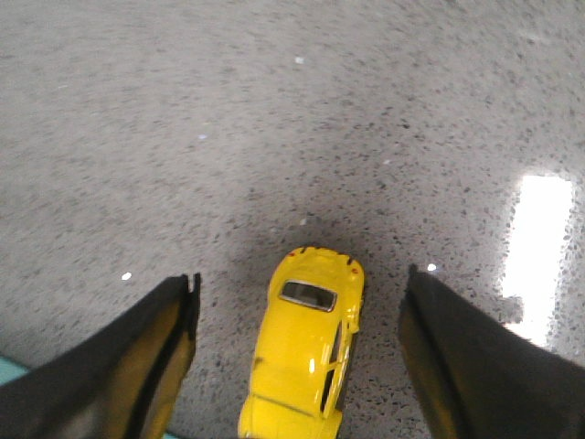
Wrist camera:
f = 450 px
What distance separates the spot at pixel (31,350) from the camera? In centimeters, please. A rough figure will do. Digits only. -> 29
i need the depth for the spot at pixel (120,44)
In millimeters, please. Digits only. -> 295
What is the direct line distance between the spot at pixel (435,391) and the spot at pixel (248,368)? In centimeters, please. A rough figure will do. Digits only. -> 17
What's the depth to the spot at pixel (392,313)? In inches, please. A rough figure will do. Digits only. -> 9
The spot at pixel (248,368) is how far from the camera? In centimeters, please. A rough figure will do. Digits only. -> 25
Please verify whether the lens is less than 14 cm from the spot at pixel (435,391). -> Yep.
